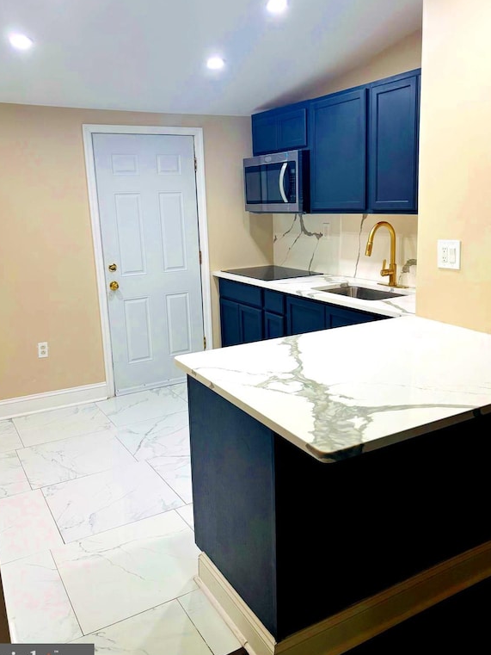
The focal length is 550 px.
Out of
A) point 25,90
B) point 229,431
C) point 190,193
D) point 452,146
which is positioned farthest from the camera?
point 190,193

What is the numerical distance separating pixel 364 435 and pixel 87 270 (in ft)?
10.4

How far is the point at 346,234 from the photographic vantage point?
155 inches

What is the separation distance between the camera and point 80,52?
3.06 m

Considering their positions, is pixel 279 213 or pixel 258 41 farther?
pixel 279 213

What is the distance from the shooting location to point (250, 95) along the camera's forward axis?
158 inches

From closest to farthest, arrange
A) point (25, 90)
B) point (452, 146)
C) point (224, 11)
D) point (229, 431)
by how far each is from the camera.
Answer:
point (229, 431) → point (452, 146) → point (224, 11) → point (25, 90)

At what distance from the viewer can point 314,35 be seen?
126 inches

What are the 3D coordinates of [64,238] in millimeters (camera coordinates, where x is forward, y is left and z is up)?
(3908, 1287, 630)

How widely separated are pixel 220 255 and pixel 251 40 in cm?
175

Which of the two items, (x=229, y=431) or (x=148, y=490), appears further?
(x=148, y=490)

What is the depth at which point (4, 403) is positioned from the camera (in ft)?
12.8

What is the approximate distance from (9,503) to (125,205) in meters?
2.24

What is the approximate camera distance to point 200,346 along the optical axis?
4657 mm

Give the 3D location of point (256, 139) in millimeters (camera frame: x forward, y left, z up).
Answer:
(4358, -89, 1495)

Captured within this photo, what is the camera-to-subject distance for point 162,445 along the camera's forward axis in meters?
3.40

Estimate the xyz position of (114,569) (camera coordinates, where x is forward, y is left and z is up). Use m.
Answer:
(2.28, 0.53, -0.99)

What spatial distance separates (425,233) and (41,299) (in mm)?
2701

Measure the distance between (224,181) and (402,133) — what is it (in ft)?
5.90

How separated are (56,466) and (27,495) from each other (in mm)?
317

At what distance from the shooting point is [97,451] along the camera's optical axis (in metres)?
3.37

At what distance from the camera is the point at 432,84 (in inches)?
87.4

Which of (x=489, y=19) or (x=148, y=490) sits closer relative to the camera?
(x=489, y=19)
